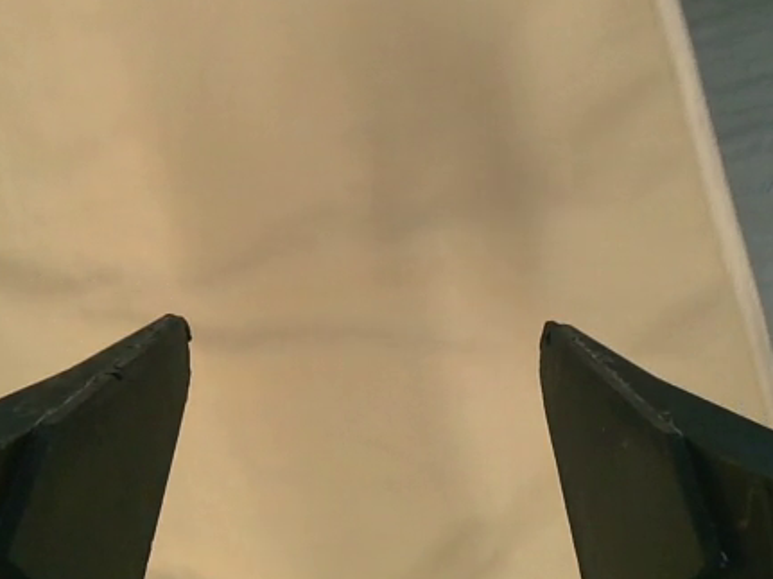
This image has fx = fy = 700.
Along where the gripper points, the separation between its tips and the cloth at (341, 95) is 14 centimeters.
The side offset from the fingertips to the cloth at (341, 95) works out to 1 centimeter to the left.
